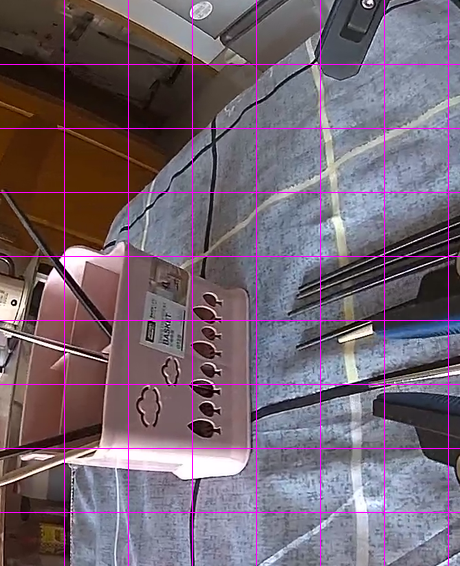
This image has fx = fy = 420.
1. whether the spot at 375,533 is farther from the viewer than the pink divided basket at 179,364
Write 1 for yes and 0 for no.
0
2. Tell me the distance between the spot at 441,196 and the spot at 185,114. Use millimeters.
3014
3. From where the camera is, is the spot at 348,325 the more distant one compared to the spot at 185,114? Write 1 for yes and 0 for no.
0
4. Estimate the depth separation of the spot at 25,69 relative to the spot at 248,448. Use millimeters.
2430
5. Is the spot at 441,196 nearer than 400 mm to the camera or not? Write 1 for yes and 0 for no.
1
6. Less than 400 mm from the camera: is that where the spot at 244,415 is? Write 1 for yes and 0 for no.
1
